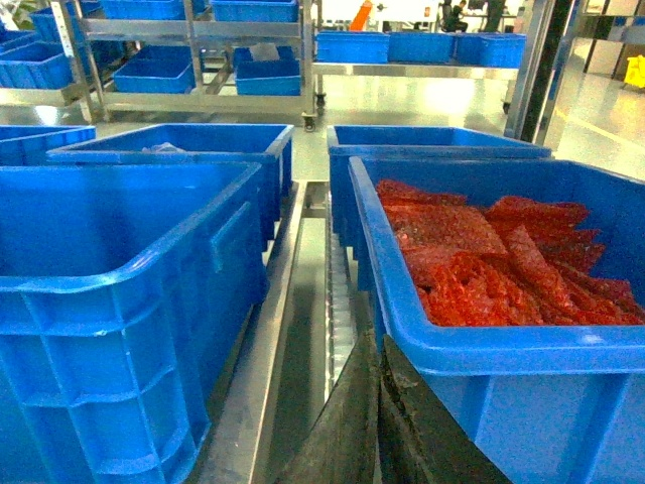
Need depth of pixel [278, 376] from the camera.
About 16.0 inches.
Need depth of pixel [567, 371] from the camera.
About 7.0 inches.
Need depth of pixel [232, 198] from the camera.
About 14.7 inches.
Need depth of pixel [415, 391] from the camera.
About 3.1 inches.
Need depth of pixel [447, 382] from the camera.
About 7.7 inches.
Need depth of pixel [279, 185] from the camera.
About 31.7 inches.
